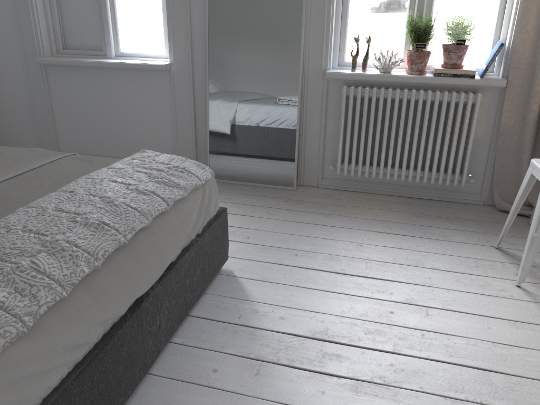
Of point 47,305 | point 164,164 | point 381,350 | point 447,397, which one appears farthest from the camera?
point 164,164

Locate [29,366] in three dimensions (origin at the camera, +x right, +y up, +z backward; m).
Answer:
(-0.53, -0.36, -1.03)

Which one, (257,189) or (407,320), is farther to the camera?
(257,189)

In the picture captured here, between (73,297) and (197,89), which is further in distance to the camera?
(197,89)

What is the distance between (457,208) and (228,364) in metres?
2.02

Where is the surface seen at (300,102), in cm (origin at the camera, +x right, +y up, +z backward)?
(21, 67, -320)

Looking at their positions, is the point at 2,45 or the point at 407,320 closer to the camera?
the point at 407,320

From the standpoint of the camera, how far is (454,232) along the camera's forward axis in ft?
8.97

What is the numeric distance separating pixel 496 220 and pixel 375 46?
1356mm

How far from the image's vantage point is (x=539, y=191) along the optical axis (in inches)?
114

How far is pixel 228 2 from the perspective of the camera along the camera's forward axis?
3.07 meters

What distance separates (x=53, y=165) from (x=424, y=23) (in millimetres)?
2197

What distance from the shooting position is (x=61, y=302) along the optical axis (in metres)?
1.16

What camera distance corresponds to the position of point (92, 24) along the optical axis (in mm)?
3585

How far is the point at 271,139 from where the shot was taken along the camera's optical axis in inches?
129

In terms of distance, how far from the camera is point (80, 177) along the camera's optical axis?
175 cm

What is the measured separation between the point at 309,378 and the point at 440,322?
0.65m

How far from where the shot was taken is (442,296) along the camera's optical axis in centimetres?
211

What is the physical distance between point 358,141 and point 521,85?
102 centimetres

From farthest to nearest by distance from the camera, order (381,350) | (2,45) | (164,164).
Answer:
(2,45) → (164,164) → (381,350)

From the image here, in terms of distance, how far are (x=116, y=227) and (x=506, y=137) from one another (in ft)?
8.13

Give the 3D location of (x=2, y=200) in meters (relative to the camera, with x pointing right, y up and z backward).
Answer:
(-0.94, 0.00, -1.64)

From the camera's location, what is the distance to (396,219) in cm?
289
